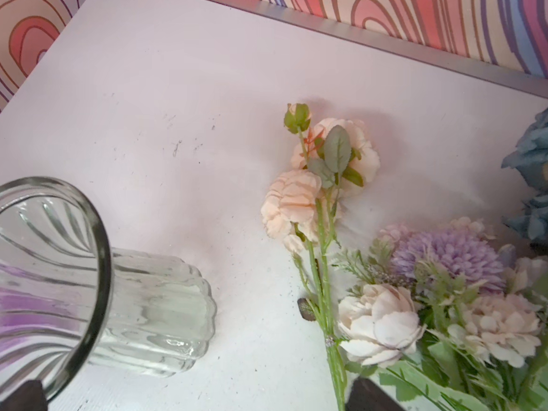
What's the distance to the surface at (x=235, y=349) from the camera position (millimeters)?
The surface at (x=235, y=349) sits about 304 mm away.
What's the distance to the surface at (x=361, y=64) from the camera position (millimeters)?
The surface at (x=361, y=64) sits about 409 mm away.
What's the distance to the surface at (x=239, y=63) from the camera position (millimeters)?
The surface at (x=239, y=63) sits about 421 mm away.
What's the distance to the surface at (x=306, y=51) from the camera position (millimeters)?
The surface at (x=306, y=51) sits about 421 mm away.
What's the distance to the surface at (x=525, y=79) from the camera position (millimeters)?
The surface at (x=525, y=79) sits about 400 mm away.
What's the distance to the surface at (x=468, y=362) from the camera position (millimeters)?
The surface at (x=468, y=362) sits about 228 mm away.
